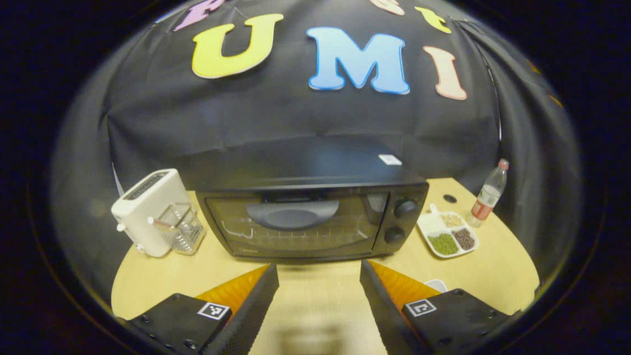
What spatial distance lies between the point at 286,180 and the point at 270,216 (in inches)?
2.13

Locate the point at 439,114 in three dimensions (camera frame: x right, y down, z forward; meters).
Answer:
(0.524, -0.312, 0.576)

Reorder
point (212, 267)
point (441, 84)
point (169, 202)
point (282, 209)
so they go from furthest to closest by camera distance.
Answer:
point (441, 84), point (169, 202), point (212, 267), point (282, 209)

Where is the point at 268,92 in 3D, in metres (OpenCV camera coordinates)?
(-0.157, -0.330, 0.524)

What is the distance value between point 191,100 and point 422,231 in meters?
0.85

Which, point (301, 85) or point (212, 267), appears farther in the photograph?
point (301, 85)

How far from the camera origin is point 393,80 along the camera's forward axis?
52.9cm

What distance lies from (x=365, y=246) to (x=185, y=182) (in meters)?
0.74

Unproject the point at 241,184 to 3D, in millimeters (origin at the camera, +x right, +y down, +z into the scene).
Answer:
(-90, 9, 204)

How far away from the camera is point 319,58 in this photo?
19.21 inches

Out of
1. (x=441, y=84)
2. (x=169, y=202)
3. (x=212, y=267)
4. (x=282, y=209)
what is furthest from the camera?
(x=441, y=84)

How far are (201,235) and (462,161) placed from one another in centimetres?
109.9

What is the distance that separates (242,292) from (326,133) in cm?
59.2

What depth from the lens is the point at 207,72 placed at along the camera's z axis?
1.454 ft

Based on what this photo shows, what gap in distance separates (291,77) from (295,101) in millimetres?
104

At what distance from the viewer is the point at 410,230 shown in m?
0.24

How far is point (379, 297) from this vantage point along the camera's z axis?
0.267 ft

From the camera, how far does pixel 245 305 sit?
0.07 meters

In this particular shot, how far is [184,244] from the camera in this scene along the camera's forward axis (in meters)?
0.28

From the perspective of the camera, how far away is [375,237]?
0.821 ft

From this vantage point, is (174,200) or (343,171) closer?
(343,171)

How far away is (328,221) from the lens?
8.76 inches
